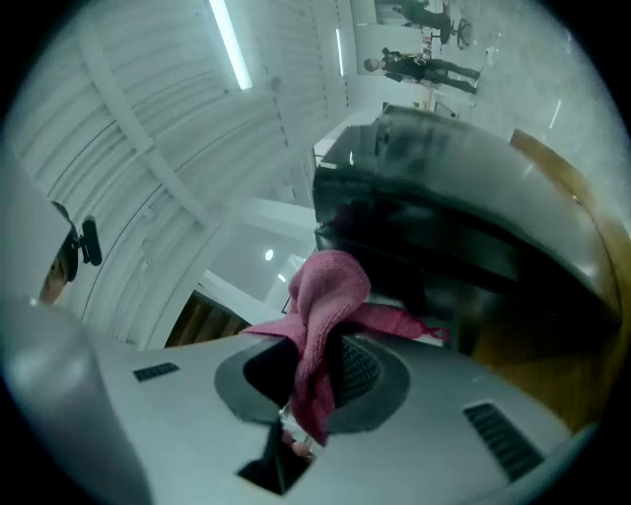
Operator: How far from the camera would you say the point at column 296, row 147 is (feet)? Roughly is fine. Leave out the unit.
Robot: 7
Operator: depth of the point at column 222, row 124
Give it in feet. Roughly is fine. Leave out the unit.
Robot: 4
Operator: Give me the depth of the point at column 202, row 147. Give it in feet. Roughly is fine. Leave out the unit.
Robot: 4
Operator: Of the point at column 254, row 180 and the point at column 284, row 134, which one is farther from the camera?
Robot: point at column 284, row 134
Operator: Guess how far the point at column 324, row 126 is from the lens. Give it in feet. Roughly is fine. Leave out the unit.
Robot: 9
Operator: What is the Euclidean distance between the point at column 284, row 134 and the point at column 202, row 147 (feet)? Roughly is fine. Leave out the unit.
Robot: 5
Operator: For this image, determine the depth of the point at column 209, row 190. Give it in feet. Roughly is fine. Leave out the unit.
Robot: 5
Operator: The point at column 222, row 124 to the point at column 324, row 126, how far (feet)? Roughly is fine. Leave out the unit.
Robot: 8
